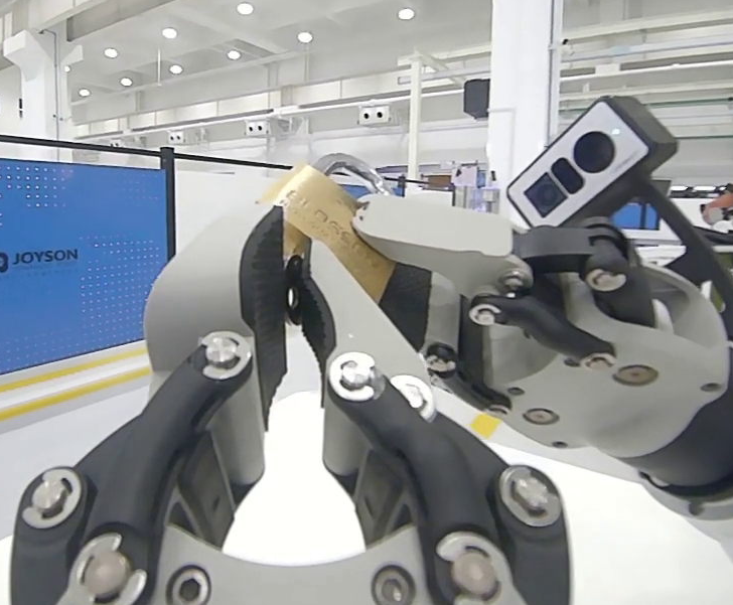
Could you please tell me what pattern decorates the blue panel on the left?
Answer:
Small white dots
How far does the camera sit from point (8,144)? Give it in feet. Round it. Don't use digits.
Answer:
Six feet
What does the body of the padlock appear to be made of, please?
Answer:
Brass-coloured metal
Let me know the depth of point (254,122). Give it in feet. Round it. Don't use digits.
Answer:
Twenty-one feet
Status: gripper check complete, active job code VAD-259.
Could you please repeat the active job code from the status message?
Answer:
VAD-259
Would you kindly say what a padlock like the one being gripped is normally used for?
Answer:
It is normally used to fasten things shut and keep them secure.
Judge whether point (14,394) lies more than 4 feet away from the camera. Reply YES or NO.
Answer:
YES
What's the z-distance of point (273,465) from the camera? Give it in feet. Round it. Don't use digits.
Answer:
Two feet
